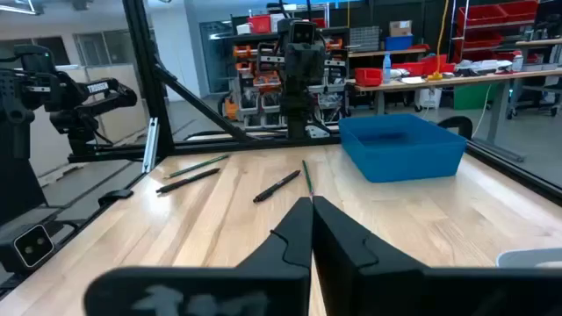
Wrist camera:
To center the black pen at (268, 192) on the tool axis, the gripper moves 3.7 cm left and 17.8 cm down.
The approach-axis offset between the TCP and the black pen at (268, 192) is 35.7 cm.
